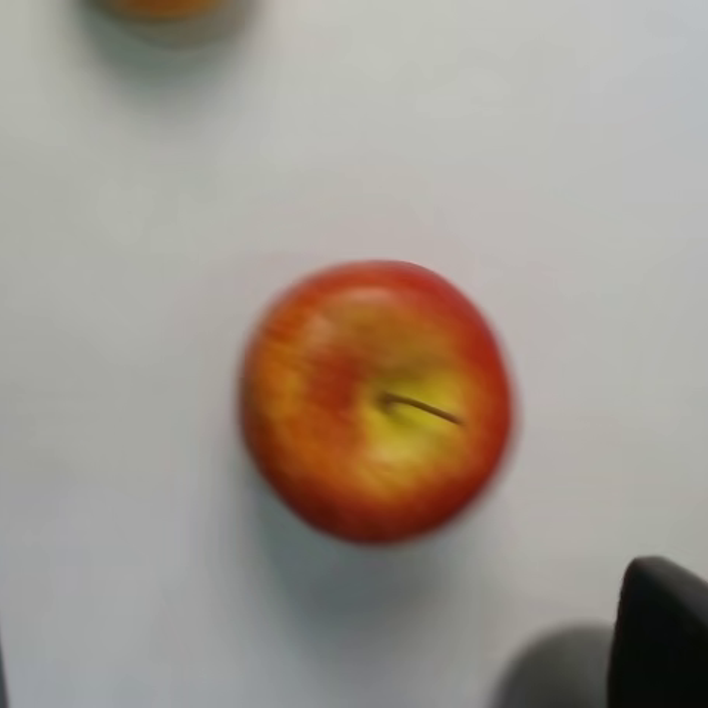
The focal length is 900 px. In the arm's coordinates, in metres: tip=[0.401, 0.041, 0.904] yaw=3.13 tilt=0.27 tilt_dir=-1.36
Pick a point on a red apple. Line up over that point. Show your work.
Red apple: at (378, 400)
Spot straight below the gripper: (270, 412)
Error right in the image ≈ 0.027 m
Error up in the image ≈ 0.003 m
Image right, in the arm's axes = (cos(yaw), sin(yaw)) = (cos(3.13), sin(3.13)) = (-1.000, 0.012)
Image up, in the arm's axes = (-sin(yaw), cos(yaw)) = (-0.012, -1.000)
Move = error right * image right + error up * image up = 0.027 * (-1.000, 0.012) + 0.003 * (-0.012, -1.000) = (-0.027, -0.003) m
New position = tip + move = (0.401, 0.041) + (-0.027, -0.003) = (0.374, 0.038) m
Length of the move = sqrt((-0.027)^2 + (-0.003)^2) = 0.027 m
Already lined up (within 0.02 m)? 0.027 >= 0.02, so no
